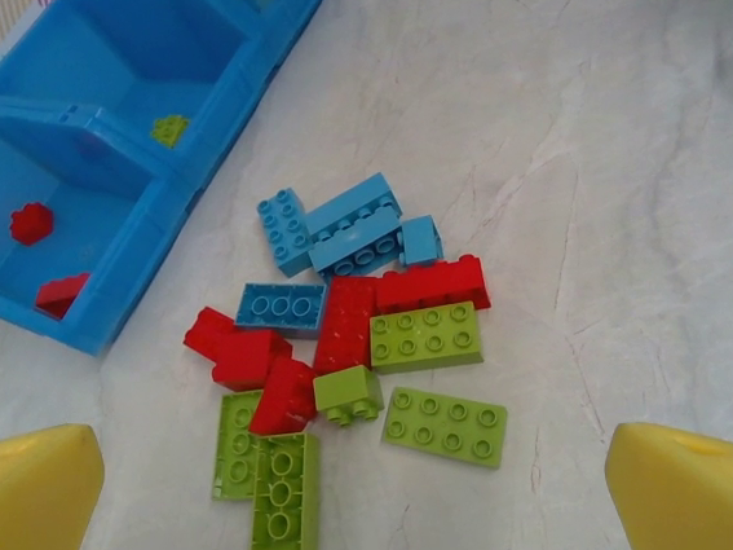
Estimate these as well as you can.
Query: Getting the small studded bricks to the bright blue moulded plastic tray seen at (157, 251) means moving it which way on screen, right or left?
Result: left
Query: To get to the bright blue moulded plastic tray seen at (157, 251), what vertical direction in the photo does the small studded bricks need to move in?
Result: up
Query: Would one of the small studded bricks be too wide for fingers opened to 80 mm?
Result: no
